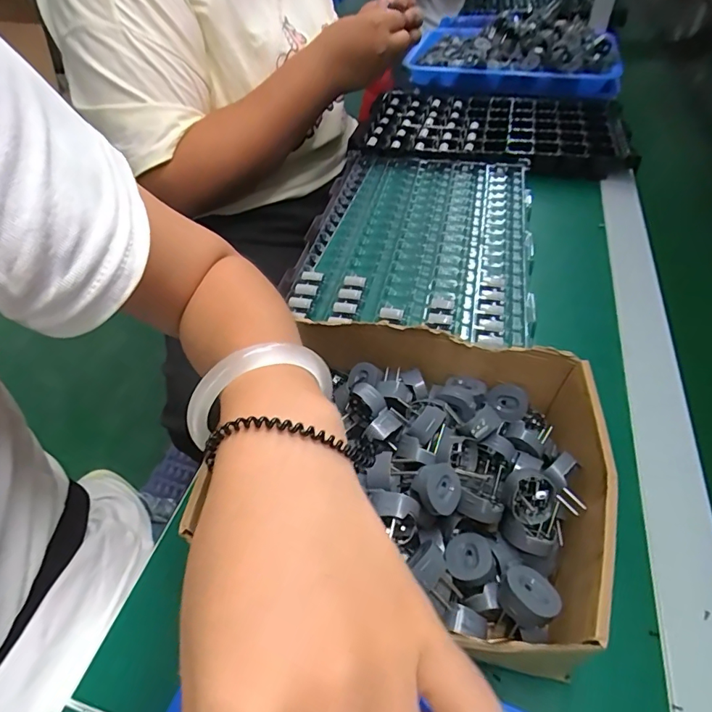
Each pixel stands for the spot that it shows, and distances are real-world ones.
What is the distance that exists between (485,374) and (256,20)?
0.548 metres

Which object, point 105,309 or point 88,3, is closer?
point 105,309

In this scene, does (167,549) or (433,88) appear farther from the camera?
(433,88)

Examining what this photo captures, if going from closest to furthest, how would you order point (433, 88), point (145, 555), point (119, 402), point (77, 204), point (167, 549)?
point (77, 204)
point (167, 549)
point (145, 555)
point (433, 88)
point (119, 402)

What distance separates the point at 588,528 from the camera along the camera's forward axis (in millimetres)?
249

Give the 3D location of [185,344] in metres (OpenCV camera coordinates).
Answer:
(-0.105, -0.007, 0.284)

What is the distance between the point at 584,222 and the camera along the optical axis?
1.704 ft

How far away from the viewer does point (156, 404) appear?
139.1cm

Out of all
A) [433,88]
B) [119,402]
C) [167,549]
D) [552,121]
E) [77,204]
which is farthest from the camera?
[119,402]

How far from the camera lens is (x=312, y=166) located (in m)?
0.725

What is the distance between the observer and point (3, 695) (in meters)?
0.246

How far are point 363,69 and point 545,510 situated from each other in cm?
59.6

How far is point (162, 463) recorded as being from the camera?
61.0cm

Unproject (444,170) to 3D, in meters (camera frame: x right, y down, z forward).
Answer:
(0.111, -0.235, 0.582)

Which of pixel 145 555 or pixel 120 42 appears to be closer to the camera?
pixel 145 555

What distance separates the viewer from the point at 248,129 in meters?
0.657

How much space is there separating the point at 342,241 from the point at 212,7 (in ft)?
1.111

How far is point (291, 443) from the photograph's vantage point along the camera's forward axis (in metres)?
0.160

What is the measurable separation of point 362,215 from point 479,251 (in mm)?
144

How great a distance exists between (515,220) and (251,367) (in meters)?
0.402

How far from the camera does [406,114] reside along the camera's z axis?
68.4cm

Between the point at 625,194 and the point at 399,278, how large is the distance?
0.328 meters

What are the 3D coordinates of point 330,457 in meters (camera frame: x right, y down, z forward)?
(-0.009, 0.036, 0.163)
